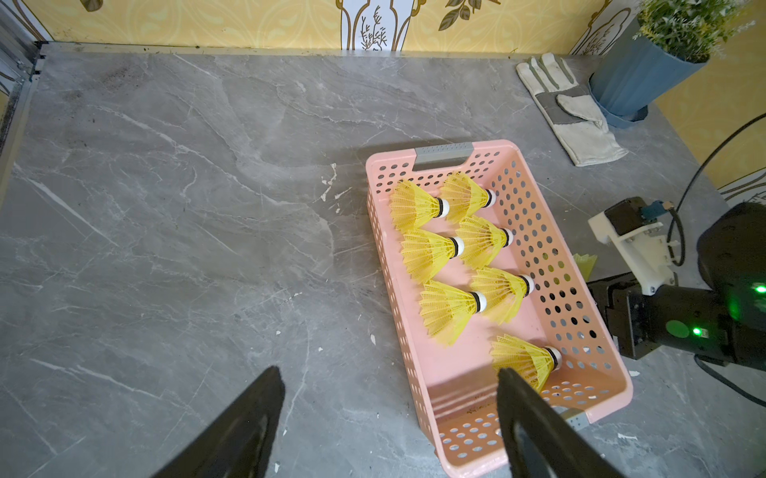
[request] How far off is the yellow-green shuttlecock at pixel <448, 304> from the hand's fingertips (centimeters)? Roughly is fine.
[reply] It's 22 centimeters.
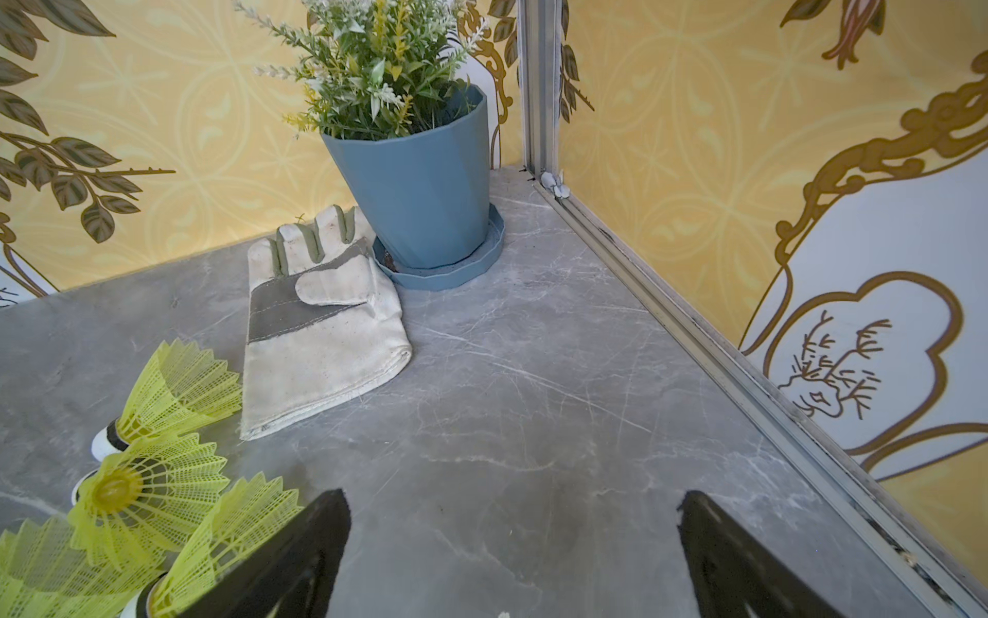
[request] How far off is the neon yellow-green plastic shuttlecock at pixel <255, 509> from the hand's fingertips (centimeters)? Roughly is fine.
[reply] It's 17 centimeters.
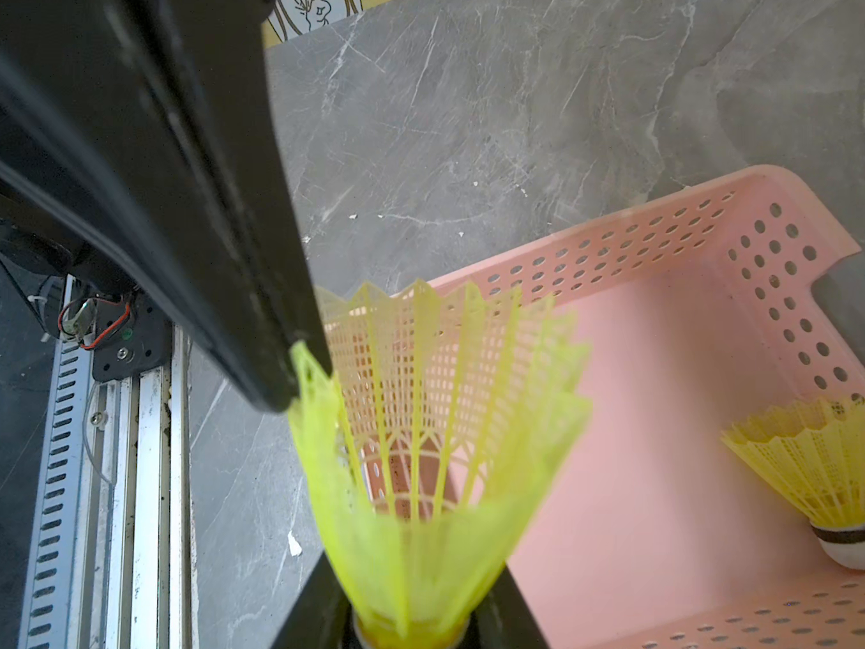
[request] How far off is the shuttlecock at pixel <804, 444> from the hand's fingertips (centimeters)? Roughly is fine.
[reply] It's 27 centimeters.
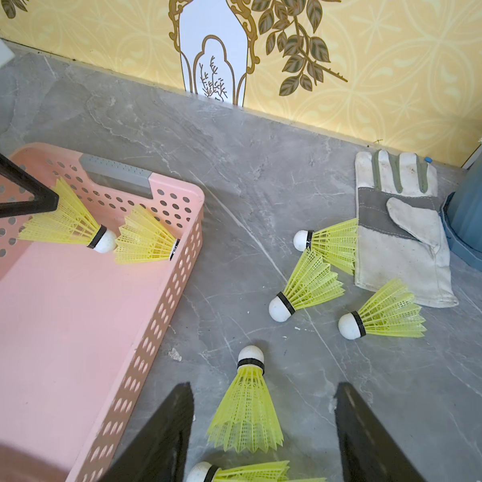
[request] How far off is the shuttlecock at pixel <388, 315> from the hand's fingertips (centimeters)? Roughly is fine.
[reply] It's 23 centimeters.
